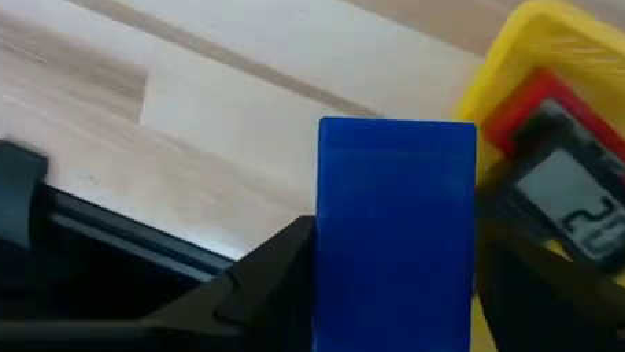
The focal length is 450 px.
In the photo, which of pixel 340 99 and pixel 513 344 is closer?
pixel 513 344

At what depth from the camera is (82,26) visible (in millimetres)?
207

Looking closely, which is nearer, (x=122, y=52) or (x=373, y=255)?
(x=373, y=255)

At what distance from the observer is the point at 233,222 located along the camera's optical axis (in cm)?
23.2

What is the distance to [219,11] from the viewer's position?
0.191 metres

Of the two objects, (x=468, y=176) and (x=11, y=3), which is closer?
(x=468, y=176)

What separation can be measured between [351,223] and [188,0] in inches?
5.66

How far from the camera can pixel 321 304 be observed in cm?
9.3

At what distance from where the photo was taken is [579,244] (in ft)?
0.557

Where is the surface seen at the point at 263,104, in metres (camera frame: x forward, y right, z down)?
(0.203, -0.021, -0.032)

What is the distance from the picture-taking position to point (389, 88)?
7.40 inches

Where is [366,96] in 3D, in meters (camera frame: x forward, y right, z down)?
(0.192, 0.024, -0.035)

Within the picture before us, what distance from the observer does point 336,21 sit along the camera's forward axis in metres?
0.182

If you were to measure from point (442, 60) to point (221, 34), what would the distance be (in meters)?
0.095

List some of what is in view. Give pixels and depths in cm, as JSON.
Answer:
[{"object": "flat blue rectangular block", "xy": [394, 252], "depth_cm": 9.2}]

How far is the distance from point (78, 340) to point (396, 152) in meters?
0.068

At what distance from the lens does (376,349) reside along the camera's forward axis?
92mm
